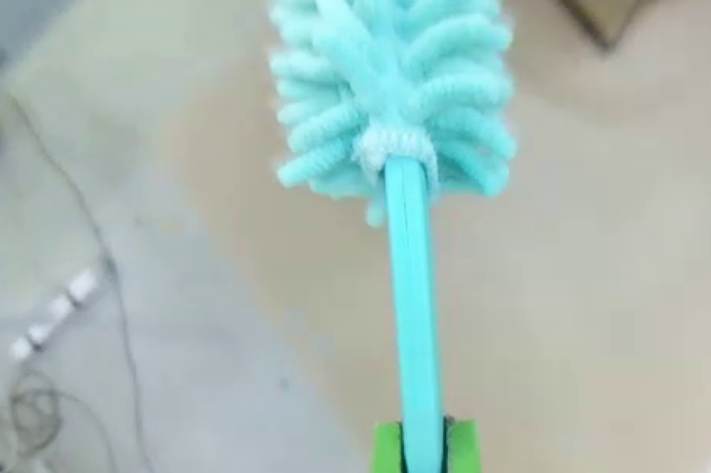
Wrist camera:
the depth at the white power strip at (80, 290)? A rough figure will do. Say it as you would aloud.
one hundred fifty-one centimetres

